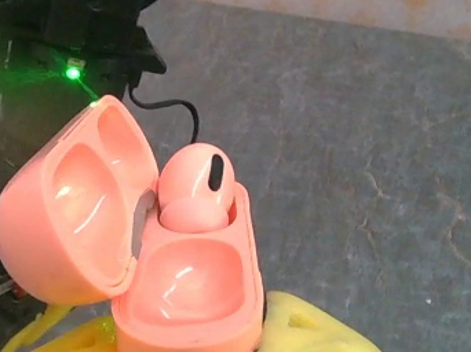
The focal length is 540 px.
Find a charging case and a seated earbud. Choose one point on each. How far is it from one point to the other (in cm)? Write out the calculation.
Charging case: pixel (187, 345), depth ≈ 6.7 cm
Seated earbud: pixel (190, 191), depth ≈ 9.9 cm
Offset in the image plane ≈ 1.6 cm
Depth offset = 9.9 - 6.7 = 3.2 cm
Total distance = √(offset in the image plane² + depth offset²) = √(1.6² + 3.2²) = 3.6 cm
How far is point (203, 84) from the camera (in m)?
0.669
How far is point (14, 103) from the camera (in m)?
0.241
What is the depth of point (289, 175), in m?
0.511
